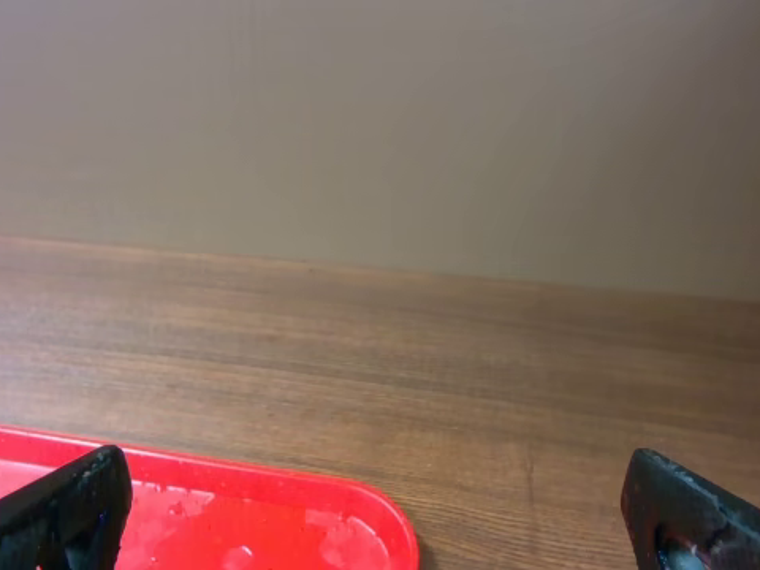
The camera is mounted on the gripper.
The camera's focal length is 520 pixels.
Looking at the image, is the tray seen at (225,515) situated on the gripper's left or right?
Left
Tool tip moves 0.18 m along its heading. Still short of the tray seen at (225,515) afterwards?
Nope
